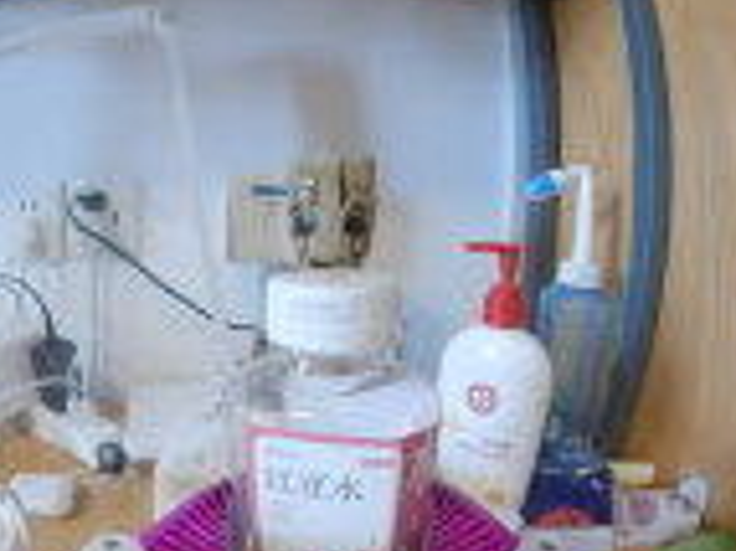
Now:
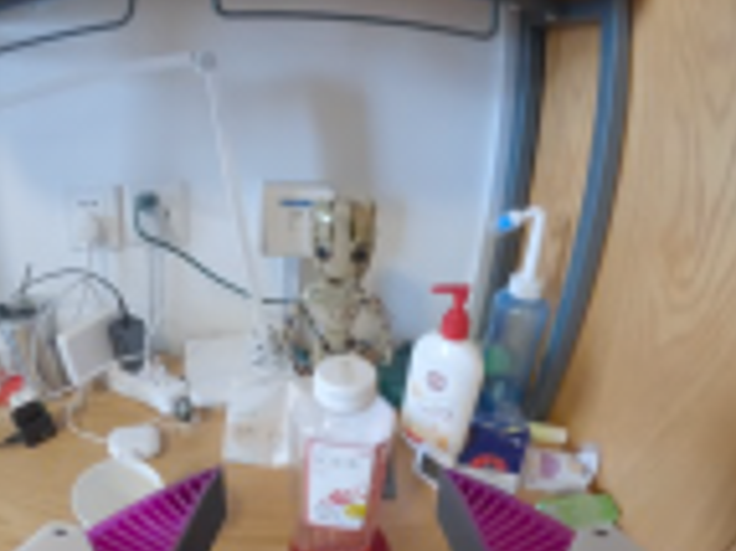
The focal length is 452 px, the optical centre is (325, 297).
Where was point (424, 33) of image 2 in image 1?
[419, 10]
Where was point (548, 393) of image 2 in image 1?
[620, 423]
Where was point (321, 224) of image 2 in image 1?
[301, 189]
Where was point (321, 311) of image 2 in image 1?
hidden
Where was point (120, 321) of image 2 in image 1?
[46, 342]
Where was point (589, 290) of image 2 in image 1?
[660, 266]
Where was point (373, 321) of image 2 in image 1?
hidden
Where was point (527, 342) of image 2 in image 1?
[592, 348]
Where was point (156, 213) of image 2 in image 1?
[103, 215]
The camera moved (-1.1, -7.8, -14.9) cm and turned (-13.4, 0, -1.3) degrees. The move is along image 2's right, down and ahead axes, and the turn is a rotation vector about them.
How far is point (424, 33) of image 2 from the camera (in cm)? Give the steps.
In image 1: (419, 10)
Lens distortion: too large to triangulate
Depth by eye ≈ 48.7 cm
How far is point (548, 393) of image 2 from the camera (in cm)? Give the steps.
In image 1: (620, 423)
Lens distortion: too large to triangulate
Depth by eye ≈ 48.1 cm
